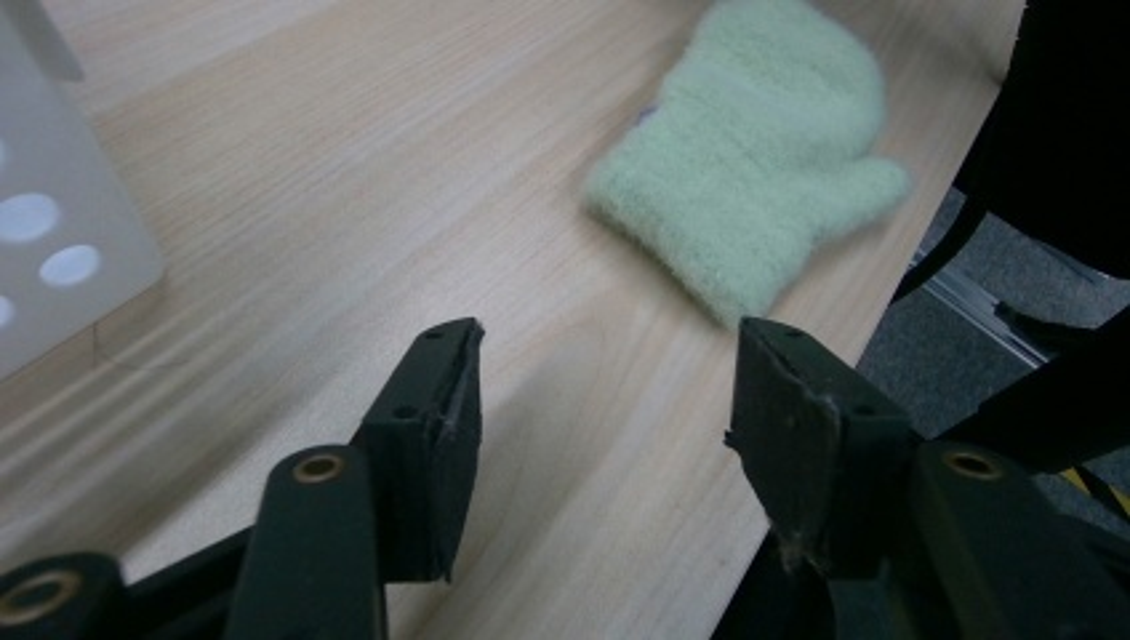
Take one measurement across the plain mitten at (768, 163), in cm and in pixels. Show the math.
True size ≈ 6.9 cm
Edges: (669, 74), (845, 232)
Size in the image = sqrt((845 - 669)^2 + (232 - 74)^2) = 237 px
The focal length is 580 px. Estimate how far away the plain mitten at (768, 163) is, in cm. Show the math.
Distance from the camera = focal length * true size / size in the image = 580 * 6.9 / 237 = 16.9 cm
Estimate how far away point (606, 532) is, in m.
0.128
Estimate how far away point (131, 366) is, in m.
0.119
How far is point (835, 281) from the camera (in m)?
0.177
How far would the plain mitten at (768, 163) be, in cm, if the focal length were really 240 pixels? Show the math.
Distance from the camera = focal length * true size / size in the image = 240 * 6.9 / 237 = 7.0 cm
